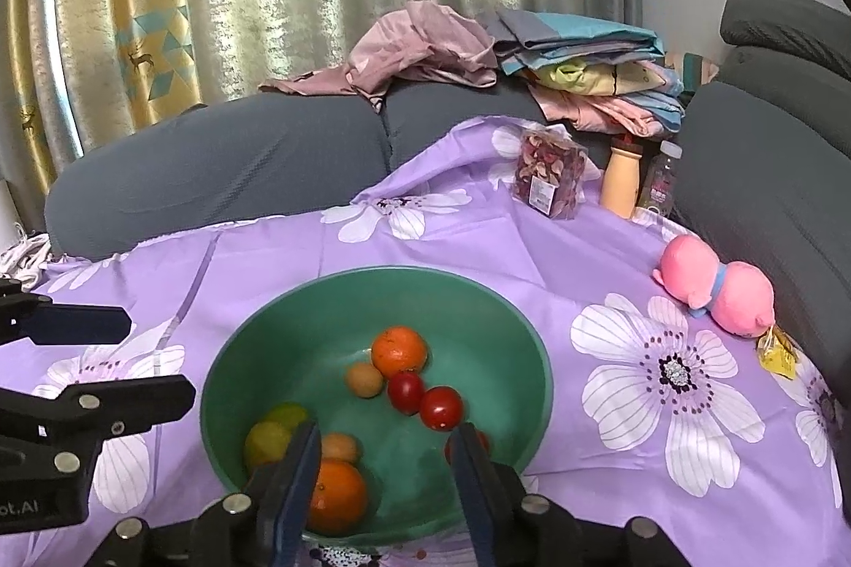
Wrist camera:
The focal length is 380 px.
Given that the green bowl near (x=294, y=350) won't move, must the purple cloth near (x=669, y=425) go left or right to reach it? left
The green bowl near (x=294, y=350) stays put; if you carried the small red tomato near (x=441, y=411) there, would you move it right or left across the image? left
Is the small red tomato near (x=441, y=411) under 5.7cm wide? yes
